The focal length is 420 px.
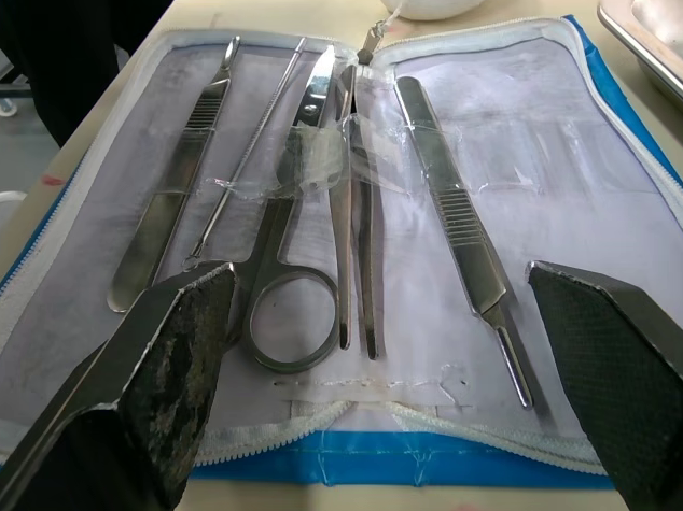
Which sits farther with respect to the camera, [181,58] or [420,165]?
[181,58]

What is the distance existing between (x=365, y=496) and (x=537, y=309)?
2.15 inches

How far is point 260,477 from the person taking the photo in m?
0.08

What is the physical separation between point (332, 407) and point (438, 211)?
2.29 inches

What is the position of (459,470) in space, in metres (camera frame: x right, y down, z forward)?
(0.022, 0.040, 0.078)

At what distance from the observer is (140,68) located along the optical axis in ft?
0.55

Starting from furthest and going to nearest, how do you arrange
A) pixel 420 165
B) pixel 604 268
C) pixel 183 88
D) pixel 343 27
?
1. pixel 343 27
2. pixel 183 88
3. pixel 420 165
4. pixel 604 268

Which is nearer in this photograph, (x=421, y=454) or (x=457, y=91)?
(x=421, y=454)

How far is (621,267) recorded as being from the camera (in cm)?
9.9

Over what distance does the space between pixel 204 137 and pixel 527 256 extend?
4.06 inches

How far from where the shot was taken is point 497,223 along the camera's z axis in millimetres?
112

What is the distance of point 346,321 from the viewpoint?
97 millimetres

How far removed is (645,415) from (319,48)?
161mm

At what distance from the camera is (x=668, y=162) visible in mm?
118

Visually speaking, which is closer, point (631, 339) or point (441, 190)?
point (631, 339)

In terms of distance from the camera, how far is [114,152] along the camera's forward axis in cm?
13.1

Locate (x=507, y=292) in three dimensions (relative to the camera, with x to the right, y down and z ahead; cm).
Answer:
(3.9, 0.9, 9.9)

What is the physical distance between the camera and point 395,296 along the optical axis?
0.328 ft

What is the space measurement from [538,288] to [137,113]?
0.455 ft

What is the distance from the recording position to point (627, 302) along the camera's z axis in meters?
0.07

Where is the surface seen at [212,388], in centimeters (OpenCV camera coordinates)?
(-2.6, 2.6, 8.3)

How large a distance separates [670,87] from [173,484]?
0.18 meters

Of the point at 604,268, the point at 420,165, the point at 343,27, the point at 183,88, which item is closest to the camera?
the point at 604,268
